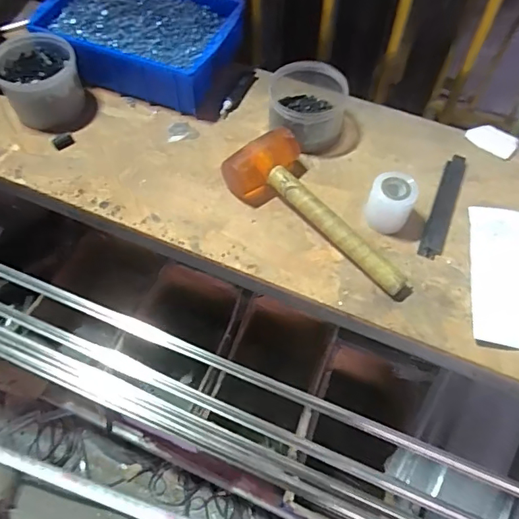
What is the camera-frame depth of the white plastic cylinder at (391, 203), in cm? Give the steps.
Opposite edges: (401, 172), (380, 233)
Physical size across the view ≈ 8.6 cm
Size in pixels = √((401 − 380)² + (233 − 172)²) = 65 px
Focal length ≈ 490 px
Distance from the camera = focal length × physical size ÷ size in pixels = 490 × 8.6 ÷ 65 = 64.8 cm
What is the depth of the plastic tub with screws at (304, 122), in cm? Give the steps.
Opposite edges: (308, 60), (308, 153)
Physical size across the view ≈ 14.0 cm
Size in pixels = 153 − 60 = 93 px
Distance from the camera = focal length × physical size ÷ size in pixels = 490 × 14.0 ÷ 93 = 73.8 cm
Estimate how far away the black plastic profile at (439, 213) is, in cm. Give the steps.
Opposite edges: (457, 155), (427, 258)
Physical size across the view ≈ 15.1 cm
Size in pixels = √((457 − 427)² + (258 − 155)²) = 107 px
Distance from the camera = focal length × physical size ÷ size in pixels = 490 × 15.1 ÷ 107 = 69.1 cm
